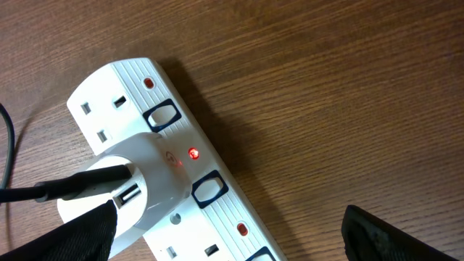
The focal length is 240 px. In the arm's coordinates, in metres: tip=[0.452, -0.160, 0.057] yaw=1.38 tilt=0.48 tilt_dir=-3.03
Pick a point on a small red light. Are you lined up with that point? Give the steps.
Small red light: pixel (193, 154)
Where the gripper would land: (244, 184)
Error right in the image ≈ -0.030 m
Error up in the image ≈ 0.021 m
Image right, in the arm's axes = (cos(yaw), sin(yaw)) = (cos(1.38), sin(1.38)) = (0.190, 0.982)
Image up, in the arm's axes = (-sin(yaw), cos(yaw)) = (-0.982, 0.190)
Move = error right × image right + error up × image up = -0.030 × (0.190, 0.982) + 0.021 × (-0.982, 0.190) = (-0.026, -0.025) m
Goal = tip + move = (0.452, -0.160) + (-0.026, -0.025) = (0.426, -0.185) m
Length of the move = √((-0.026)² + (-0.025)²) = 0.036 m
Lined up (within 0.02 m)? 0.036 ≥ 0.02, so no
